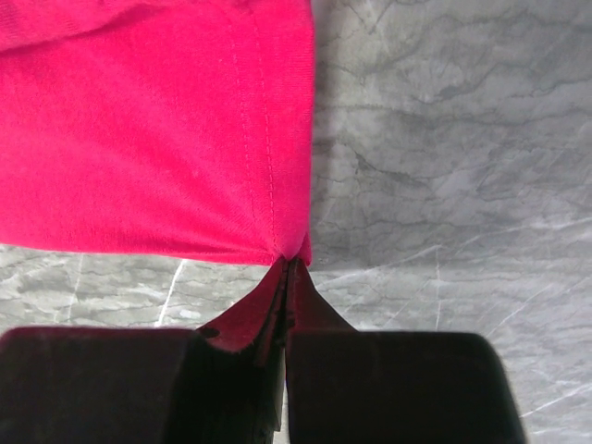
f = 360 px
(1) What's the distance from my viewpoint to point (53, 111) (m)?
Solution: 0.111 meters
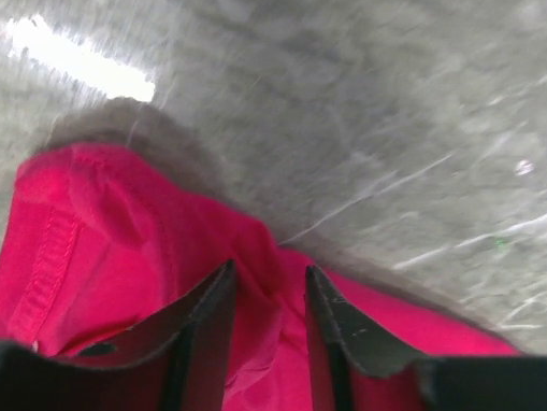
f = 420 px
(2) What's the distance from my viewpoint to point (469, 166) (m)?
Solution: 0.162 meters
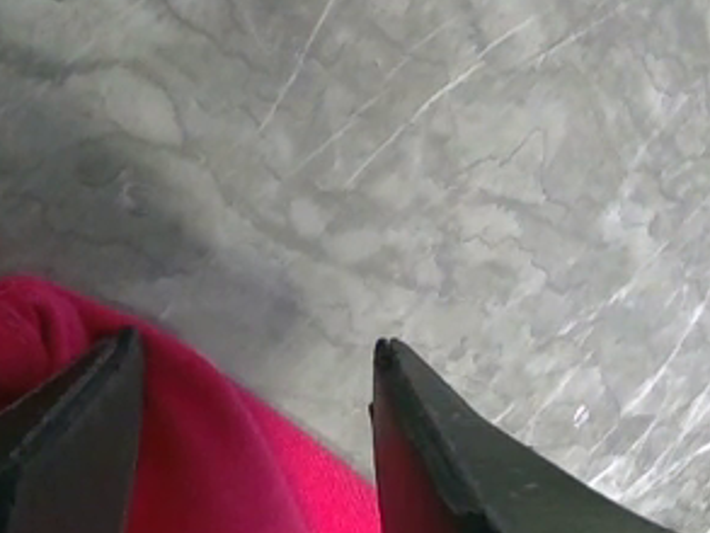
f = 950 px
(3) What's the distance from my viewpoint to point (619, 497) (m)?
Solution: 0.297 meters
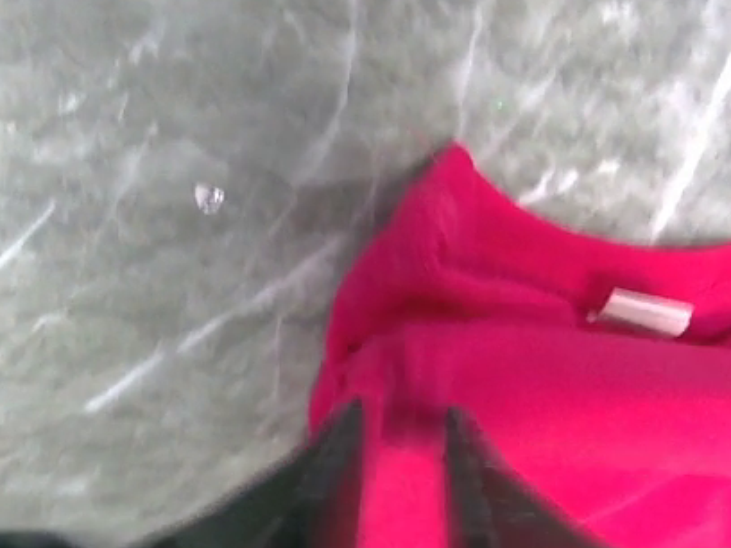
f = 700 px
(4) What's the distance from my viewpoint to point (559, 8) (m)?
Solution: 0.186 meters
